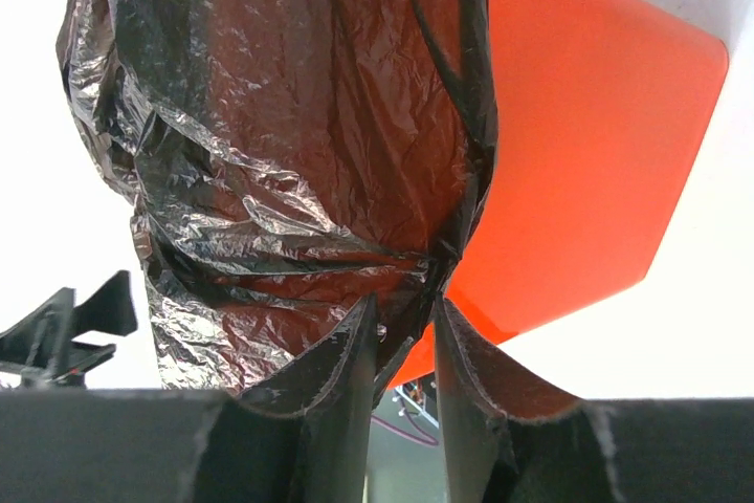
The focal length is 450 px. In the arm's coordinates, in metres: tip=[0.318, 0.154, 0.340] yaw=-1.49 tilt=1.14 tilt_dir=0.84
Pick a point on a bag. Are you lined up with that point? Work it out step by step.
Bag: at (275, 157)
Spot straight below the gripper: (404, 302)
Gap right in the image ≈ -0.010 m
Gap up in the image ≈ 0.047 m
Image right, in the arm's axes = (cos(yaw), sin(yaw)) = (cos(-1.49), sin(-1.49)) = (0.081, -0.997)
Image up, in the arm's axes = (-sin(yaw), cos(yaw)) = (0.997, 0.081)
Move = gap right × image right + gap up × image up = -0.010 × (0.081, -0.997) + 0.047 × (0.997, 0.081) = (0.046, 0.014) m
Target = tip + move = (0.318, 0.154) + (0.046, 0.014) = (0.364, 0.168) m
Length of the move = √(0.046² + 0.014²) = 0.048 m
Lined up (within 0.02 m)? 0.048 ≥ 0.02, so no
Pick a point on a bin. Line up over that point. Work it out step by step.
Bin: at (590, 157)
Spot straight below the gripper: (404, 302)
Gap right in the image ≈ -0.054 m (measured in the arm's xy plane; from this camera angle, the point appears right of the landing spot)
Gap up in the image ≈ 0.053 m
Image right, in the arm's axes = (cos(yaw), sin(yaw)) = (cos(-1.49), sin(-1.49)) = (0.081, -0.997)
Image up, in the arm's axes = (-sin(yaw), cos(yaw)) = (0.997, 0.081)
Move = gap right × image right + gap up × image up = -0.054 × (0.081, -0.997) + 0.053 × (0.997, 0.081) = (0.048, 0.058) m
Target = tip + move = (0.318, 0.154) + (0.048, 0.058) = (0.366, 0.212) m
Length of the move = √(0.048² + 0.058²) = 0.075 m
Lined up to begin with (within 0.02 m)? 0.075 ≥ 0.02, so no
